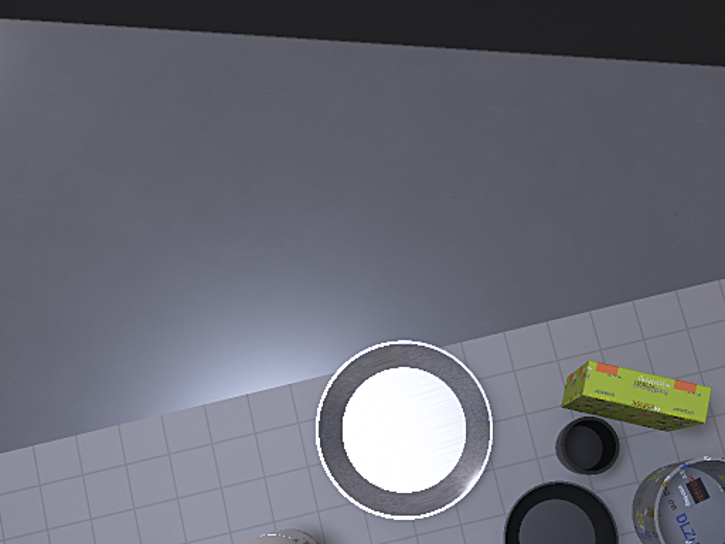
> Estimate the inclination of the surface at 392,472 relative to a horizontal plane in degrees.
0
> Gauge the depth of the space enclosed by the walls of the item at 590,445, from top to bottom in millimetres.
46
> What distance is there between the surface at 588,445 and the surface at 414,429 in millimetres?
128
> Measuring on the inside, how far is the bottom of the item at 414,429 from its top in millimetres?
9
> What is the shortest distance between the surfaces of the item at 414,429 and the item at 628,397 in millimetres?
52
